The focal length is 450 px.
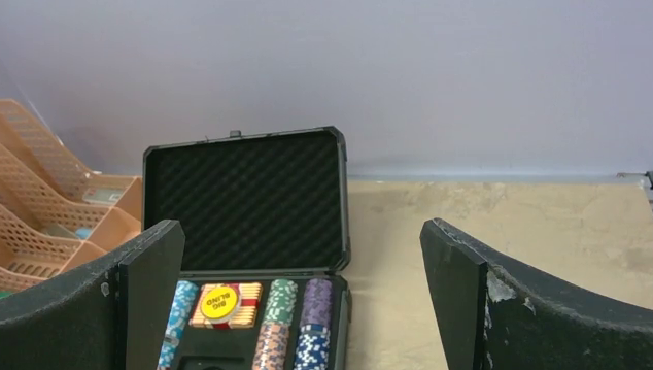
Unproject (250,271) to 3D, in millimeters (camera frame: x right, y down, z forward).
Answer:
(-113, 128, 659)

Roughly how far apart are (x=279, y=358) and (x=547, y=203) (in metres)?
0.471

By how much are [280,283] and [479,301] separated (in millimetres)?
534

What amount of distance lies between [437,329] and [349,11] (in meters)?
0.458

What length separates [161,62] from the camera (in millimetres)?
785

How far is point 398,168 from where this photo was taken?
82.7 centimetres

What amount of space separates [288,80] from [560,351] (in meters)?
0.720

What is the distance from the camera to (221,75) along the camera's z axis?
0.775 metres

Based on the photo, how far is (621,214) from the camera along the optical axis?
669 millimetres

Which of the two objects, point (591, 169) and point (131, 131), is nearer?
point (591, 169)

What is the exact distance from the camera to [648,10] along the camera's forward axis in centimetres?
56.8

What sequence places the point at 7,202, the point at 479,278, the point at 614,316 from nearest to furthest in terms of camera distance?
1. the point at 614,316
2. the point at 479,278
3. the point at 7,202

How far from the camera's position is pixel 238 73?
76.6 cm

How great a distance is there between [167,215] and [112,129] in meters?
0.342

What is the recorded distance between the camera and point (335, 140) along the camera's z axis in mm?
657

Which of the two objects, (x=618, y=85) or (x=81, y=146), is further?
(x=81, y=146)

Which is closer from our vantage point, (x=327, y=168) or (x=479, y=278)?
(x=479, y=278)

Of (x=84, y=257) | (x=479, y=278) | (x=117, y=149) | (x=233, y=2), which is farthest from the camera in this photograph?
(x=117, y=149)

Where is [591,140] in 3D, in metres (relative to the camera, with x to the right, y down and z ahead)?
(0.411, -0.069, 0.709)

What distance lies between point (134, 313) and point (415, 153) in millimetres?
729

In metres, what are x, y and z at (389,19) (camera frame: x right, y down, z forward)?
(0.090, -0.238, 0.644)

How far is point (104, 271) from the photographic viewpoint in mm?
94

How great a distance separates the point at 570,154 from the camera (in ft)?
2.413
